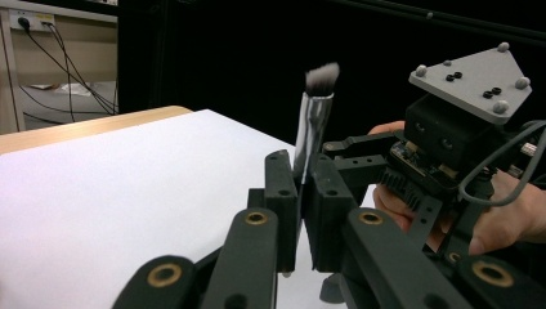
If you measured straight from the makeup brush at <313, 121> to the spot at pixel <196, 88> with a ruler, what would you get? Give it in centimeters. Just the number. 133.6
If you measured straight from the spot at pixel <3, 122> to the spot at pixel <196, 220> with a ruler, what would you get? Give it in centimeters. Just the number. 163.5
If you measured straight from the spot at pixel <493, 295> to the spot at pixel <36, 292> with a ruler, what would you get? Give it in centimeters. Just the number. 28.5
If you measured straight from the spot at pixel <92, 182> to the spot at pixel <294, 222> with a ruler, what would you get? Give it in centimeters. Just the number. 34.4
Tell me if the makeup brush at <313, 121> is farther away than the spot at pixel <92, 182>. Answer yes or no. no
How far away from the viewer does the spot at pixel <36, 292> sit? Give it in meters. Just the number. 0.212
